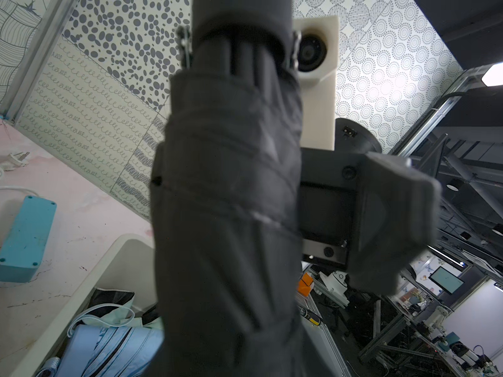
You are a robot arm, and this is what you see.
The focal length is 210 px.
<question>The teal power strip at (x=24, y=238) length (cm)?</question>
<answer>It's 15.5cm long.</answer>
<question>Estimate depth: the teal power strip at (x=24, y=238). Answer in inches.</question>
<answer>I'd estimate 13.3in.</answer>
